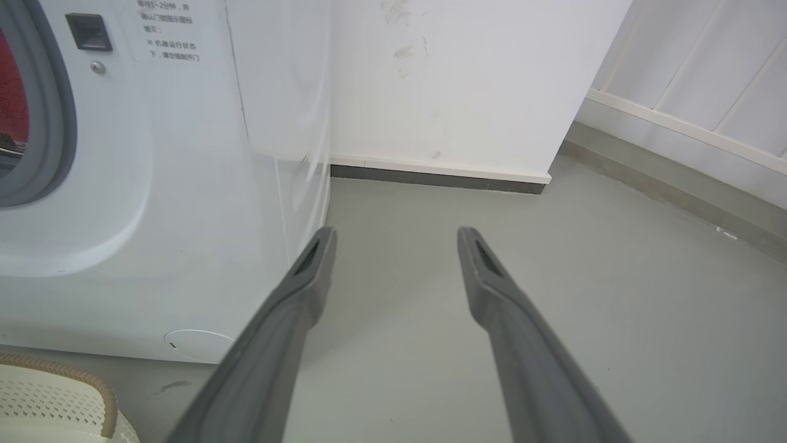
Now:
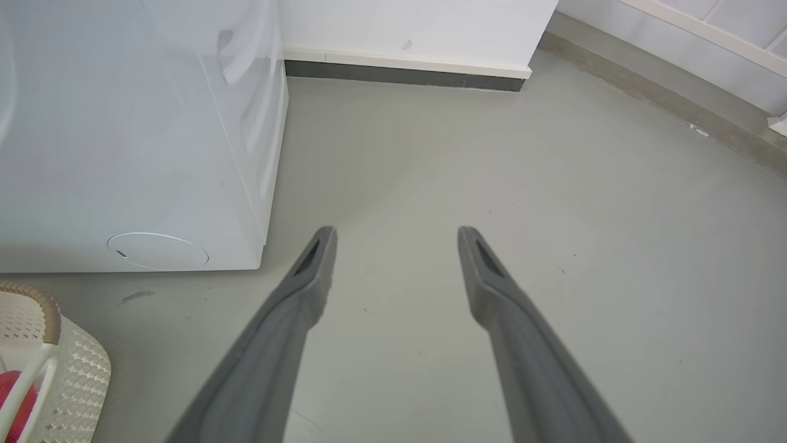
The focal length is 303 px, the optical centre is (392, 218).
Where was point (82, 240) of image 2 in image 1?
[142, 331]
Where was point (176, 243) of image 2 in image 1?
[224, 339]
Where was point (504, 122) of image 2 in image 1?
[528, 224]
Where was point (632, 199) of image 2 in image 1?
[664, 307]
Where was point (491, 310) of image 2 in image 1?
on the gripper
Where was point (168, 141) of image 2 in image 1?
[245, 262]
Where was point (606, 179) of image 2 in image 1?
[635, 285]
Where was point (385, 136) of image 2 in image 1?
[415, 235]
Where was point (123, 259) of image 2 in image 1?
[172, 350]
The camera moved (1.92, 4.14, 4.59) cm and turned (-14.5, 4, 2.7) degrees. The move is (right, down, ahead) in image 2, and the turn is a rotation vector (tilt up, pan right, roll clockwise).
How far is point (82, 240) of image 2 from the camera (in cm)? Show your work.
Match in image 1: (142, 331)
Lens distortion: too large to triangulate
Estimated depth ≈ 35.2 cm
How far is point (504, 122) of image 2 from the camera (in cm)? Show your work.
Match in image 1: (528, 224)
Lens distortion: small
With the camera's turn undone = (528, 224) rotated by (14.5, -4, -2.7) degrees = (505, 141)
Shift in y = 141 - 122 = 19 px
Pixels from centre = 141 - 218 = -77 px
Depth = (focal length × move down - pixels from centre × move ahead) / shift = (303 × 4.14 - (-77) × 4.59) / 19 = (1254.42 - (-353.43)) / 19 = 1607.85 / 19 = 84.6 cm
